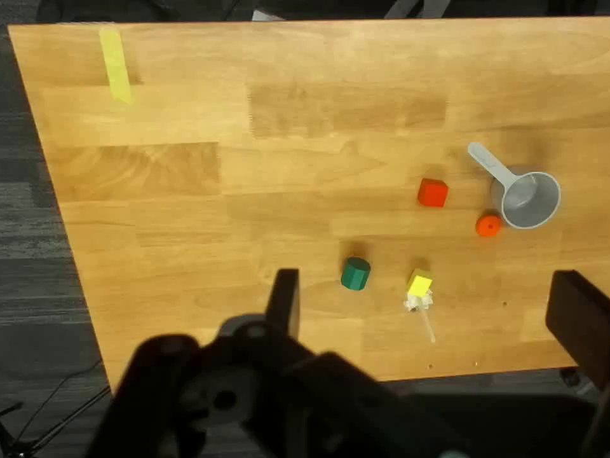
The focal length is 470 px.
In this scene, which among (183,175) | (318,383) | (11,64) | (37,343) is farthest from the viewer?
(37,343)

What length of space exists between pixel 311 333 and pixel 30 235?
3.690ft

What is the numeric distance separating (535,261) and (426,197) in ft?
0.801

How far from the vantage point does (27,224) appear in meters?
1.484

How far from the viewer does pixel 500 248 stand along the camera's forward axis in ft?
2.410

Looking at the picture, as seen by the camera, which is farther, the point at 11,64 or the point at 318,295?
the point at 11,64

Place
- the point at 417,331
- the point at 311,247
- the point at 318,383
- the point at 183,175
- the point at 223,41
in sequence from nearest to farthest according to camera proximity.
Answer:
1. the point at 318,383
2. the point at 223,41
3. the point at 183,175
4. the point at 311,247
5. the point at 417,331

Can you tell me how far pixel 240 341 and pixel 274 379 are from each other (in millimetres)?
17

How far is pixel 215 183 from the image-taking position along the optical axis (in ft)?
2.198

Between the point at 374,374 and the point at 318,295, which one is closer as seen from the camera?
the point at 318,295

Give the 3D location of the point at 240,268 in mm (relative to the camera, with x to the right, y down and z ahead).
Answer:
(-99, 61, 728)

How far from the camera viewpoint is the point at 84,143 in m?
0.640

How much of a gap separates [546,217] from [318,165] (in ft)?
1.112

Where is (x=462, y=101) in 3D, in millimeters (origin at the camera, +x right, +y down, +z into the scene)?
(219, -177, 635)

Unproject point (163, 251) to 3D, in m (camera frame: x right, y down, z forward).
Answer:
(-0.210, 0.034, 0.710)

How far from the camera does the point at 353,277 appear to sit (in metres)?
0.701

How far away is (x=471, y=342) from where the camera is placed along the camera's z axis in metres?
0.813

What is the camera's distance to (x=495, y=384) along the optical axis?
177.5cm

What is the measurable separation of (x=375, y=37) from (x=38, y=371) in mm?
1683

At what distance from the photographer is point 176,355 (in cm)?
10.5

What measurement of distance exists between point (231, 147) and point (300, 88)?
0.405 ft

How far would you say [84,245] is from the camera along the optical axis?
0.701m

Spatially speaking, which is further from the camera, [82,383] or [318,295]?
[82,383]
